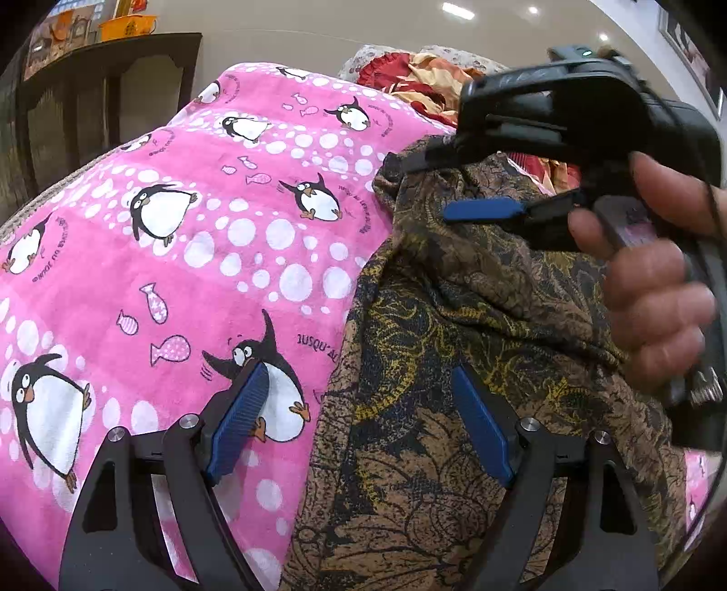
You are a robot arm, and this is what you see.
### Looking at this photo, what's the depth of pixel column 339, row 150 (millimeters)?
239 mm

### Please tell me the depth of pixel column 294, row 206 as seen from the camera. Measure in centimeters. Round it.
19 cm

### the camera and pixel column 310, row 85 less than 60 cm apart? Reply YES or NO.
YES

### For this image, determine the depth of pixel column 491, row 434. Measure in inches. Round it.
3 in

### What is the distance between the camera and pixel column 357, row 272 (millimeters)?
167 mm

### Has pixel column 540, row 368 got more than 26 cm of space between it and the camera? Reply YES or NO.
NO

